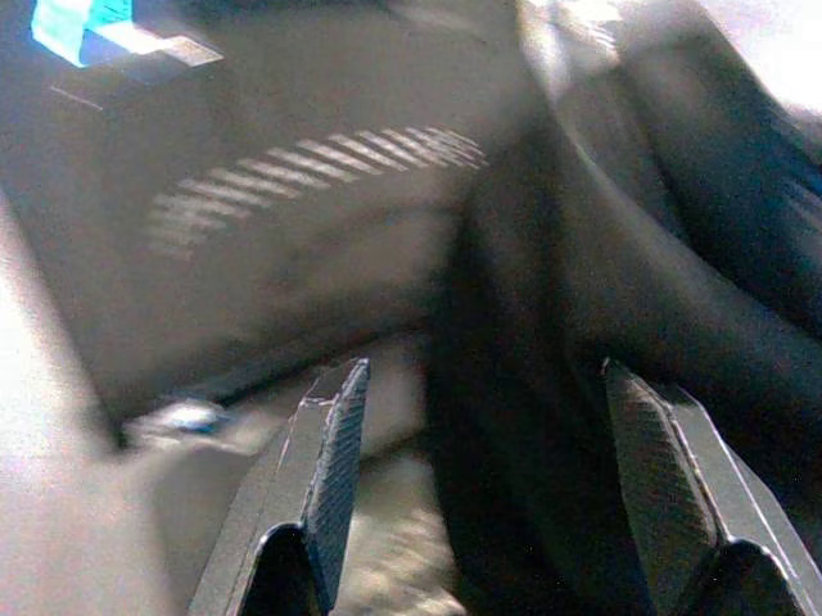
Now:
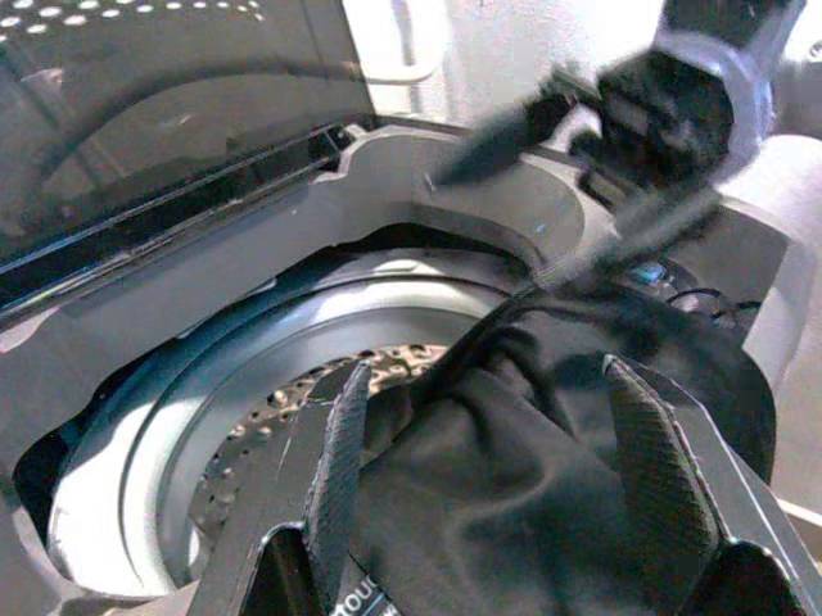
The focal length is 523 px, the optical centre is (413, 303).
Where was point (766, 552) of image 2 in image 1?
on the gripper
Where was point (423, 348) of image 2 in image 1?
hidden
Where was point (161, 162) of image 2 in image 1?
[363, 284]
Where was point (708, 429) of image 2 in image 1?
on the gripper
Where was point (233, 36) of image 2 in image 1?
[438, 177]
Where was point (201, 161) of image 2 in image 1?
[396, 284]
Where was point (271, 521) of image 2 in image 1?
on the gripper
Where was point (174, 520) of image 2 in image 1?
out of view
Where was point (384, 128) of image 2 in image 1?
hidden
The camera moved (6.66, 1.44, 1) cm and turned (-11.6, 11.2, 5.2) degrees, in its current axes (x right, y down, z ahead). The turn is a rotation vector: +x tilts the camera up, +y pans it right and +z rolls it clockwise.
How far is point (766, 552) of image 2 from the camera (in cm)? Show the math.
Match in image 1: it moves with the camera, so can't triangulate
Depth ≈ 6.3 cm
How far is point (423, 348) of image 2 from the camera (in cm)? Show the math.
Match in image 1: hidden, so can't triangulate
Depth ≈ 59.1 cm
